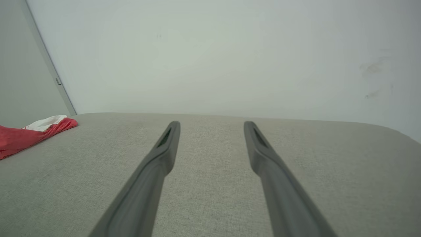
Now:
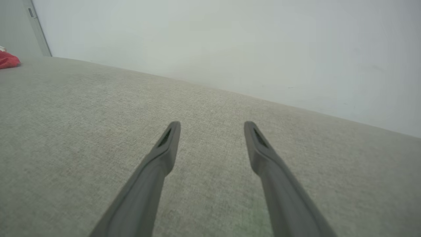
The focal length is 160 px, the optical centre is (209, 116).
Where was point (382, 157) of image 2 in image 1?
[295, 137]
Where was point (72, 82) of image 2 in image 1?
[125, 130]
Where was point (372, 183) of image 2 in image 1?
[282, 148]
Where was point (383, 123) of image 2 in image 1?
[326, 116]
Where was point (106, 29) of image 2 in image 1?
[122, 86]
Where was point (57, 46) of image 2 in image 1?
[80, 102]
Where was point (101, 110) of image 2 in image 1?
[154, 141]
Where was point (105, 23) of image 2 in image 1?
[121, 82]
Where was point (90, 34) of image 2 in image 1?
[109, 90]
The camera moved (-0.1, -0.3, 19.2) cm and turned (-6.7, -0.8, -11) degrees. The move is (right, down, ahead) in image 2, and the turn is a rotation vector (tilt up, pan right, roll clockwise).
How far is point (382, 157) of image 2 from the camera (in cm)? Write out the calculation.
Match in image 1: (295, 137)
Lens distortion: too large to triangulate
Depth ≈ 16.3 cm
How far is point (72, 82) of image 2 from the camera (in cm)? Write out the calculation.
Match in image 1: (125, 130)
Lens distortion: too large to triangulate
Depth ≈ 25.2 cm
